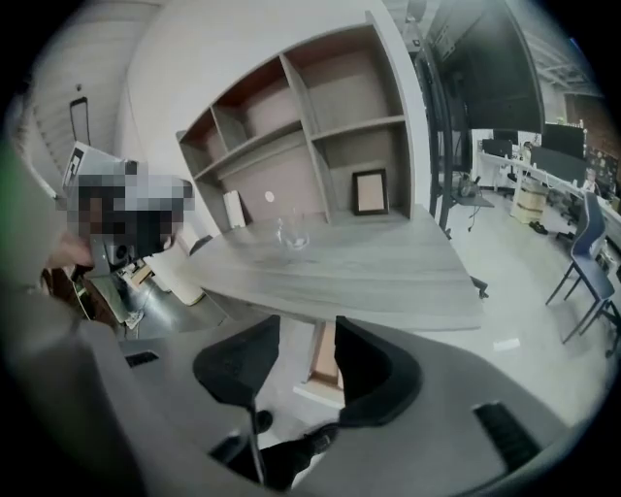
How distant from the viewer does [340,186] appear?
1.737 ft

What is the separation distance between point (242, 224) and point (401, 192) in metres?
0.775

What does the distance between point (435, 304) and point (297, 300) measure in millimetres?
232

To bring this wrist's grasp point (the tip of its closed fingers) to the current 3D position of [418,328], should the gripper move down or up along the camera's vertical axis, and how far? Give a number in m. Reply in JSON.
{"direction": "down", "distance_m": 0.060}

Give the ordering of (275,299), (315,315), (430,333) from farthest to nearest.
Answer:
(275,299), (315,315), (430,333)

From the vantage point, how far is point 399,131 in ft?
1.041

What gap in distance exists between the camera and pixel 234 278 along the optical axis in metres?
0.373

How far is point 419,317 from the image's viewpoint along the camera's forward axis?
0.559 ft

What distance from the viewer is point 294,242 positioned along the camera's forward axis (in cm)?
41.4

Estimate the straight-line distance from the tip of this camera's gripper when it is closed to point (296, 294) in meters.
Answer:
0.174

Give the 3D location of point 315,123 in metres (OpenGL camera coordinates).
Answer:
(0.007, 0.392, -0.385)

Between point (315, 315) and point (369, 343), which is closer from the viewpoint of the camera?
point (369, 343)

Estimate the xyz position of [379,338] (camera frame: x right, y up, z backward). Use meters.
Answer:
(0.037, -0.051, -0.069)

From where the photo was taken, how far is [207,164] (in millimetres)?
620

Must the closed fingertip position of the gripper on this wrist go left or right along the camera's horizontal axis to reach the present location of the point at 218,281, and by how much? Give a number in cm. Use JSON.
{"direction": "left", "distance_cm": 27.0}

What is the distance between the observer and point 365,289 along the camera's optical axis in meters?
0.242

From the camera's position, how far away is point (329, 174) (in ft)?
1.629

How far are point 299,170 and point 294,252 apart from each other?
13.84 inches

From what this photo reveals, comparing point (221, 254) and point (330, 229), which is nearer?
point (330, 229)

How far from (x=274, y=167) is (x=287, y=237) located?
1.182 ft

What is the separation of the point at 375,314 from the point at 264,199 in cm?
67.7

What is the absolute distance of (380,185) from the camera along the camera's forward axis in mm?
442

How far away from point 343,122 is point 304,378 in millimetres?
1207

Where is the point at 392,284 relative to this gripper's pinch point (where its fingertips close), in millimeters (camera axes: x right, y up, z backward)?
(145, -14, -126)

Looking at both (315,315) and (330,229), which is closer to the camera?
(315,315)

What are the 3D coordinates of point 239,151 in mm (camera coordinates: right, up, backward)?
(-277, 352, -453)

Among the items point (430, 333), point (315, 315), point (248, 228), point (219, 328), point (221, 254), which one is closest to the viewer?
point (219, 328)
